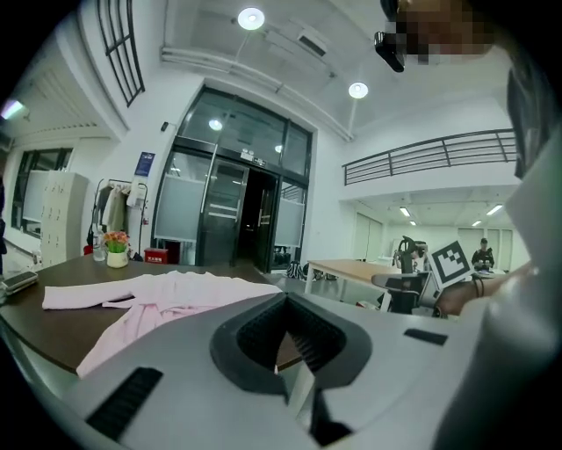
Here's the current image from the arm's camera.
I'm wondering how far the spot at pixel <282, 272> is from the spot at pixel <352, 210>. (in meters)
3.31
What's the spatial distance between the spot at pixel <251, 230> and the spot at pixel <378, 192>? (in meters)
3.59
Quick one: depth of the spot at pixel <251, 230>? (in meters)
3.56
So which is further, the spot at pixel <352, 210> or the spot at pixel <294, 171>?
spot at pixel <352, 210>
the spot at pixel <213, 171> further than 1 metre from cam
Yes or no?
yes
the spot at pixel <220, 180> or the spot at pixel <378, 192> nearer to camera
spot at pixel <220, 180>
